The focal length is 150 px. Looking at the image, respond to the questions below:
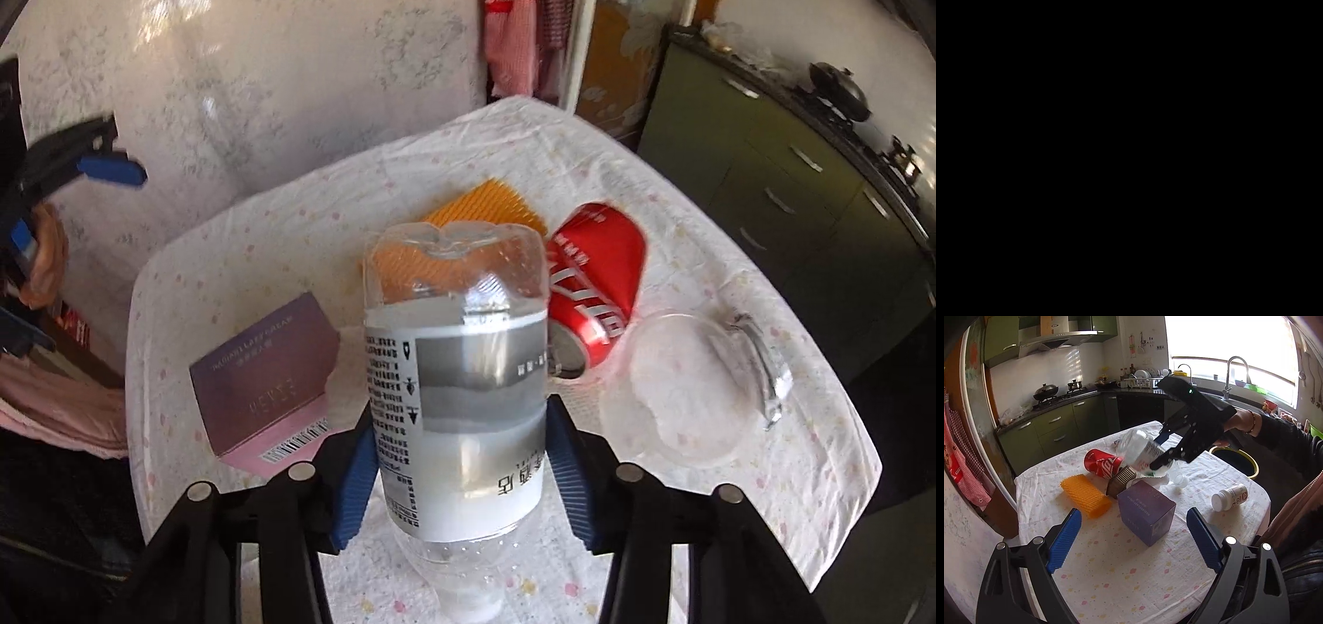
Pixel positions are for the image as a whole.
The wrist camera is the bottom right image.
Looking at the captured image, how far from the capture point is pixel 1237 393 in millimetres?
933

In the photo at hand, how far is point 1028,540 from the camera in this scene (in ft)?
0.761

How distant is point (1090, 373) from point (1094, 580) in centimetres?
234.2

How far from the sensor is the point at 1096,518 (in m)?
0.283

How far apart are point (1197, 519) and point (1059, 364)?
221.4 centimetres

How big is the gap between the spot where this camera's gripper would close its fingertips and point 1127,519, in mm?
120

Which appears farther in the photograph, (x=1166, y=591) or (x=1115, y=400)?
(x=1115, y=400)

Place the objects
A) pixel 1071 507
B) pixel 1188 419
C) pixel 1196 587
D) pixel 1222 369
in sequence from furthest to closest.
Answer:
pixel 1222 369, pixel 1071 507, pixel 1188 419, pixel 1196 587

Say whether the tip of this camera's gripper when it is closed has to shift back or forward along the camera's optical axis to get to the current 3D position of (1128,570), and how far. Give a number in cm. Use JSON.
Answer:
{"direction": "forward", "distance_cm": 6.6}

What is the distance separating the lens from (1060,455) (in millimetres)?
487

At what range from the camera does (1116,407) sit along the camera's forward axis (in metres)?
1.469

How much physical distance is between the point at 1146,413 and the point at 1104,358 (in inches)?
58.15

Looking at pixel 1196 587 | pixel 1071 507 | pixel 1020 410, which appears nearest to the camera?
pixel 1196 587

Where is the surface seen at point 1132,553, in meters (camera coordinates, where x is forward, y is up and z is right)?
(0.222, -0.138, 0.001)

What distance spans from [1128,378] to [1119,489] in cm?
166.3

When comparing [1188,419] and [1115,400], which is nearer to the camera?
[1188,419]

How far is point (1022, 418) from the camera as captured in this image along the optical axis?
1092 millimetres

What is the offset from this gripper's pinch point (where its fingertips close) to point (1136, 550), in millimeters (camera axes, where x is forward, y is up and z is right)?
(96, -99, 8)

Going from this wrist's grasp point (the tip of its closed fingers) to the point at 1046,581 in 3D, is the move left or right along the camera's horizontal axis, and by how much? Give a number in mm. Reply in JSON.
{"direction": "left", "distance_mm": 40}

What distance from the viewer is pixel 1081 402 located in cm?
142.3

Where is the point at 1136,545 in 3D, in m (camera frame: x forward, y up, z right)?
(0.232, -0.129, 0.008)

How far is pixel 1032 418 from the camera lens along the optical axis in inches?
44.50

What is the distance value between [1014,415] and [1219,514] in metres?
1.861

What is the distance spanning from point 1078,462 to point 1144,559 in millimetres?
353

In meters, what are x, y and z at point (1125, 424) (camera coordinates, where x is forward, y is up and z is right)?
(1.507, 0.513, -0.067)

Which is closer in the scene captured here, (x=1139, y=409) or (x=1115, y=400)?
(x=1139, y=409)

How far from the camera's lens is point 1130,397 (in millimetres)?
1258
